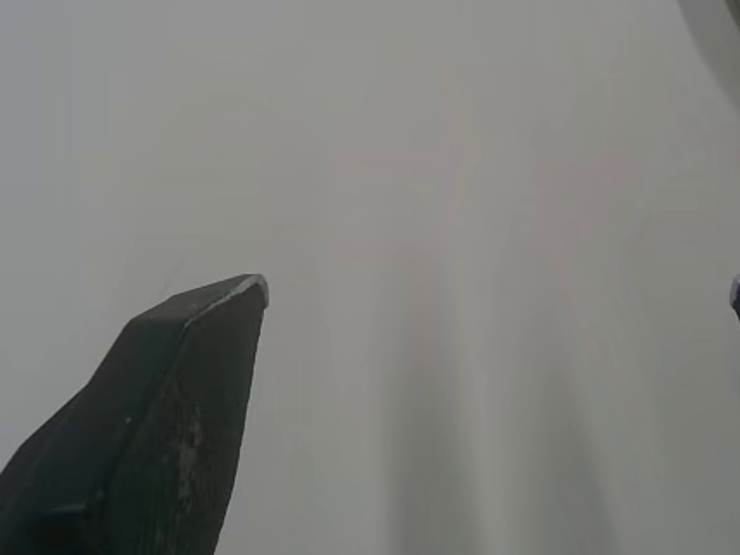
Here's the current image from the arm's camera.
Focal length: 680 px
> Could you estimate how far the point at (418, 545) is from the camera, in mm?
Somewhere near 145 mm.
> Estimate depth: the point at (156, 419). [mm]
About 67 mm.
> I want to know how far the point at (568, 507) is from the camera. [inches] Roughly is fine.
6 in or so.
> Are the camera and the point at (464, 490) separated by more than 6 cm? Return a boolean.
True
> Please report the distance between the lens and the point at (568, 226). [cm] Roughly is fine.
It's about 16 cm away.
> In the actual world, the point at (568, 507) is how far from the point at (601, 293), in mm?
It comes to 48 mm.
